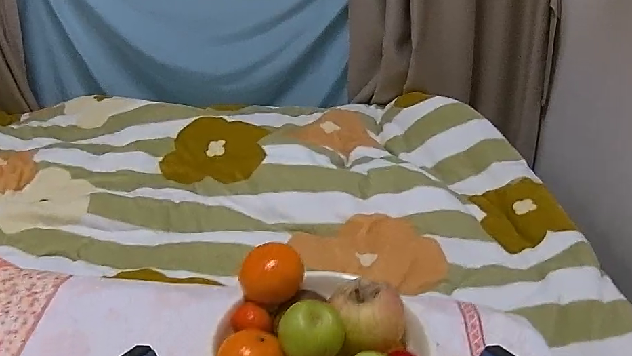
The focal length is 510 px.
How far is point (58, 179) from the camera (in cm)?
107.7
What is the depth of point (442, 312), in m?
0.520
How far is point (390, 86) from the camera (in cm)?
139.8
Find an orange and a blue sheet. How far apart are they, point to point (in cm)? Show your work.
Orange: at (271, 274), depth ≈ 45.8 cm
Blue sheet: at (222, 14), depth ≈ 153.0 cm
Difference in the image plane ≈ 79.7 cm
Depth difference = 153.0 − 45.8 = 107.2 cm
Distance = √(difference in the image plane² + depth difference²) = √(79.7² + 107.2²) = 133.6 cm
